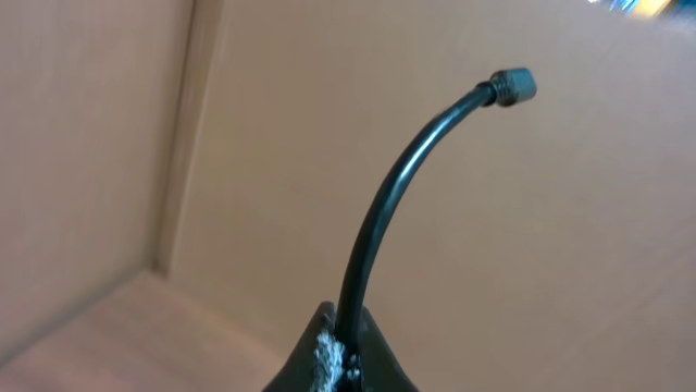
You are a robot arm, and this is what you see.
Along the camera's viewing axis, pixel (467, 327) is 559 mm out.
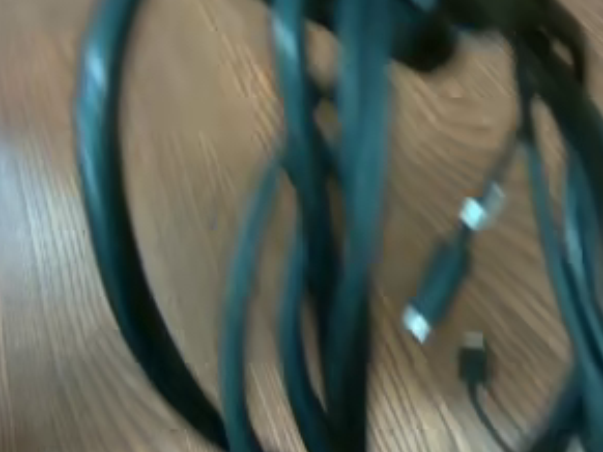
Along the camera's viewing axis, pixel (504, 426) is 362 mm out.
